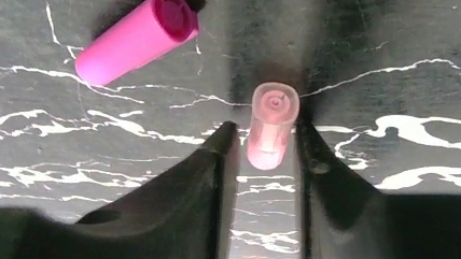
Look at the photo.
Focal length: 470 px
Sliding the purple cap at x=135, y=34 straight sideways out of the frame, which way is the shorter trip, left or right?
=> Left.
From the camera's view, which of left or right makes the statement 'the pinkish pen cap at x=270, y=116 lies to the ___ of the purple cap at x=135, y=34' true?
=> Right.
